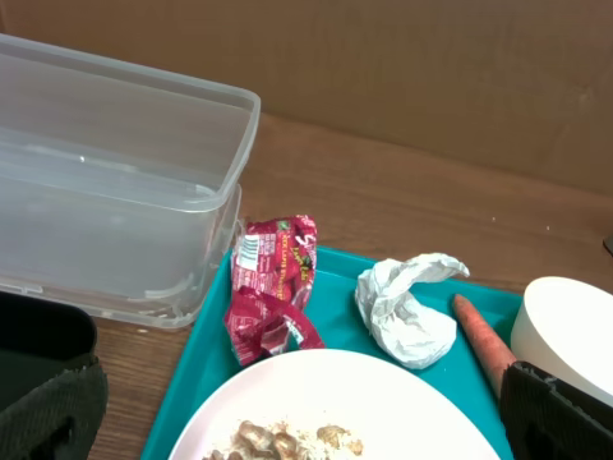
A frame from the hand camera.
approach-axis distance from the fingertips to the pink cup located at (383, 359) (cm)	no pink cup in view
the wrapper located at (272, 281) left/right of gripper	left
